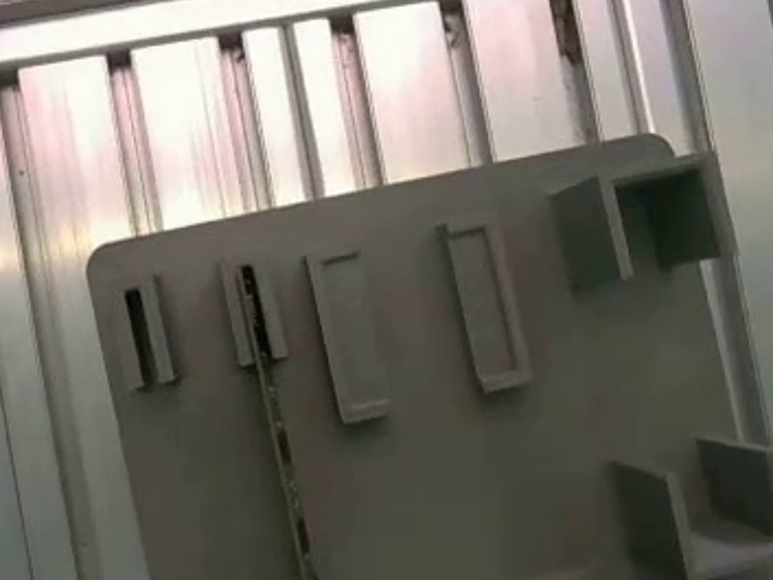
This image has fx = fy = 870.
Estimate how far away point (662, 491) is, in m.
0.261
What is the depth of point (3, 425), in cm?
29.8
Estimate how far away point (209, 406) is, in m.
0.290
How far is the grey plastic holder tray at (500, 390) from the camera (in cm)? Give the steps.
Physical size ≈ 20.3 cm
Edges: (147, 549), (732, 427)
Size in the image = √((732 − 147)² + (549 − 427)²) = 598 px
Distance from the camera = focal length × physical size ÷ size in the image = 870 × 20.3 ÷ 598 = 29.5 cm
